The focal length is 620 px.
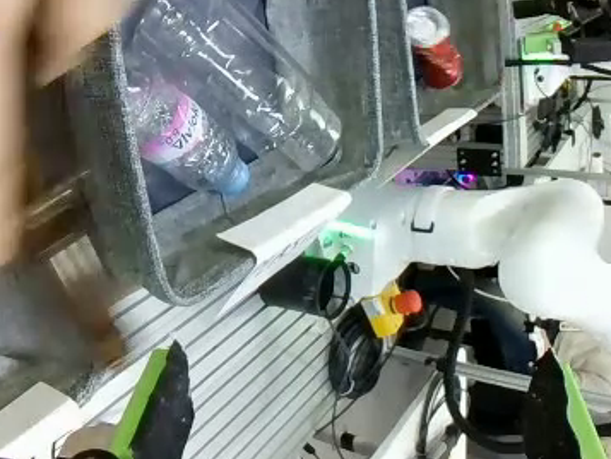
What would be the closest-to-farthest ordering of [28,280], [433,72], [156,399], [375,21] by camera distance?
[156,399]
[28,280]
[375,21]
[433,72]

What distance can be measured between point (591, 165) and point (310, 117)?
1701mm

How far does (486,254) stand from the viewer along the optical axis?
766mm

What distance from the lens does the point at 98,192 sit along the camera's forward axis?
374mm

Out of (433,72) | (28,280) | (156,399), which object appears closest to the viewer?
(156,399)

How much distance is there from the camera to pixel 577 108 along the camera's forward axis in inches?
71.08

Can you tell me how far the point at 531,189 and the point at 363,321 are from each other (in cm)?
34.0

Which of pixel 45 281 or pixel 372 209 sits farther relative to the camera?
pixel 372 209

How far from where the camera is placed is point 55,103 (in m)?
0.374

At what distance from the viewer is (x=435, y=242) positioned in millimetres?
803

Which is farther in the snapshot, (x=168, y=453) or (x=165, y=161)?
(x=165, y=161)

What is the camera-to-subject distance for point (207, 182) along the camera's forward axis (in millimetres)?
477

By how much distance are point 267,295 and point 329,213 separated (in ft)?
0.920

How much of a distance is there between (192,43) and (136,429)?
1.165ft

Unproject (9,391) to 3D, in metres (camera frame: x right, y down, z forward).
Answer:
(-0.176, 0.097, 0.334)

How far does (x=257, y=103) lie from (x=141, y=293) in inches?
7.49

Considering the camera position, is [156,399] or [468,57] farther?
[468,57]

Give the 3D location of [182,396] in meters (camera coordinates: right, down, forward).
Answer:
(-0.030, 0.041, 0.146)

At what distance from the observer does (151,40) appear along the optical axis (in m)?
0.400

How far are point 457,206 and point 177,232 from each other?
0.435 m

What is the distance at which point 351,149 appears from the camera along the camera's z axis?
0.570 metres

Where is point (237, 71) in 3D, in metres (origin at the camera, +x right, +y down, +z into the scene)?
(-0.052, -0.122, 0.465)

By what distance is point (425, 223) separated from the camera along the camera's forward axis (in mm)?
806
